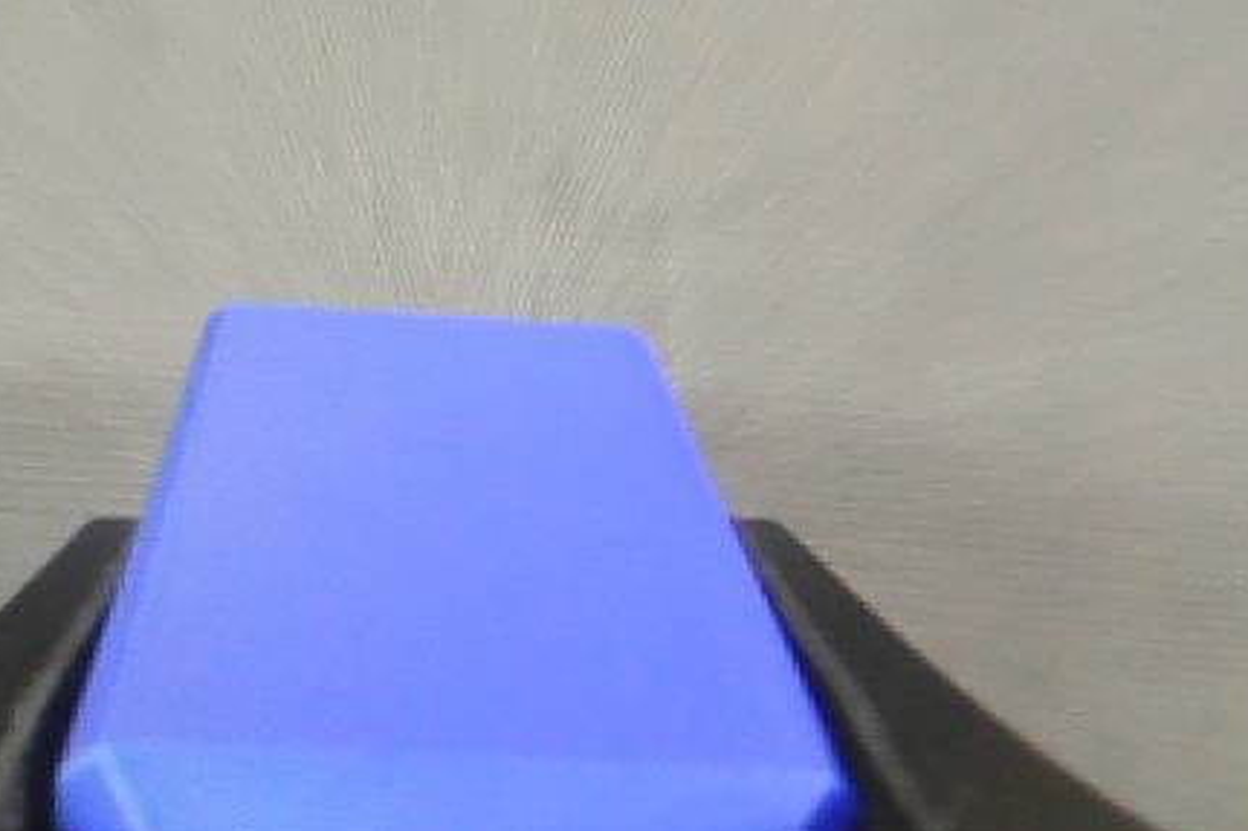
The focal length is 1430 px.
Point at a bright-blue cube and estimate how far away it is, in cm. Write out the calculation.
Location: (450, 728)
Endpoints: (97, 658), (794, 658)
Apparent span = 794 − 97 = 697 px
Physical span ≈ 4.3 cm
Distance = focal length × physical span ÷ apparent span = 1430 × 4.3 ÷ 697 = 8.8 cm
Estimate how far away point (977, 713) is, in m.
0.090
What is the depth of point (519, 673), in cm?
8.8
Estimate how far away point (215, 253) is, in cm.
28.4
